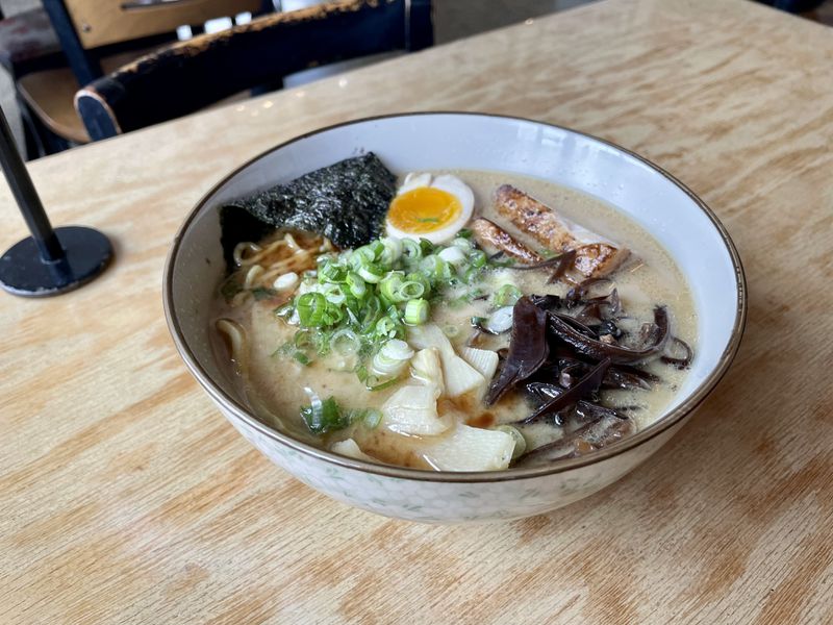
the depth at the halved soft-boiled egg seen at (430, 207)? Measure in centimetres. ~45.8 centimetres
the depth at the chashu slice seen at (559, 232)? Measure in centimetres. ~43.4 centimetres
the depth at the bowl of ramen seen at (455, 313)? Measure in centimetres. ~40.8 centimetres
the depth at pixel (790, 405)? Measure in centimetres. ~37.3 centimetres
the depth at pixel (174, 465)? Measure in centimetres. ~36.4 centimetres
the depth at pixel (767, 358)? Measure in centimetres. ~39.0 centimetres
